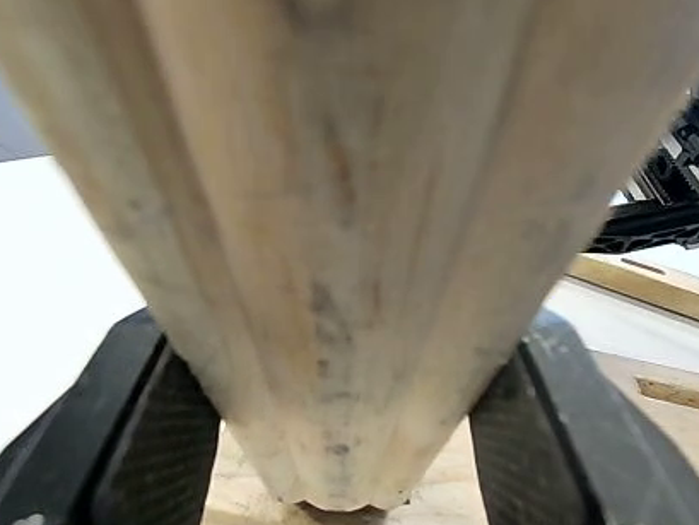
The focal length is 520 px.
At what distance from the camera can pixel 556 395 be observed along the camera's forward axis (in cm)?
6.0

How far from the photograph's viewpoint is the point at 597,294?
1.197 ft

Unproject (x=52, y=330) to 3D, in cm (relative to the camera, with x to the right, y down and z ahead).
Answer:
(-14.4, 3.3, 25.2)

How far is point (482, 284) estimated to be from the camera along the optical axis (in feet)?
0.179

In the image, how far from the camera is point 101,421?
5.8 centimetres

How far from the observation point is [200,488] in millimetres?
77

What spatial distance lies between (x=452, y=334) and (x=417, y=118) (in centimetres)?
2.9

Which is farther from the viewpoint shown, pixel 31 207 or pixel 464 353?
pixel 31 207

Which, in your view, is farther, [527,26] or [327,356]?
[327,356]

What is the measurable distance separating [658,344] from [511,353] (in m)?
0.311

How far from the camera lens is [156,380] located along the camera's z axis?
0.209 ft

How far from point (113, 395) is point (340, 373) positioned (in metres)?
0.027

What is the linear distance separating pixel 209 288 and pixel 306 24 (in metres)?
0.030

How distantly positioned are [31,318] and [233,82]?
26.7 centimetres

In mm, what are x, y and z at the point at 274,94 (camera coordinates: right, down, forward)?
(-6, -13, 39)

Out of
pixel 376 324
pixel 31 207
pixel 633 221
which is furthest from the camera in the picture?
pixel 31 207

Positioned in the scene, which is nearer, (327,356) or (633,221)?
(327,356)

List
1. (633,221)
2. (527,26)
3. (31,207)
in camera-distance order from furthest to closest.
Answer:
(31,207)
(633,221)
(527,26)

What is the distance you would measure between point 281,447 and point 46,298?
0.237 meters

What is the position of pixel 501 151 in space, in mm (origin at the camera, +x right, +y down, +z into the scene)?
(13, -9, 43)

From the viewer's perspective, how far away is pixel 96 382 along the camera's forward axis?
62mm

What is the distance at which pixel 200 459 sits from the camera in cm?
7.6

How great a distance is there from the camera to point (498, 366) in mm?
69
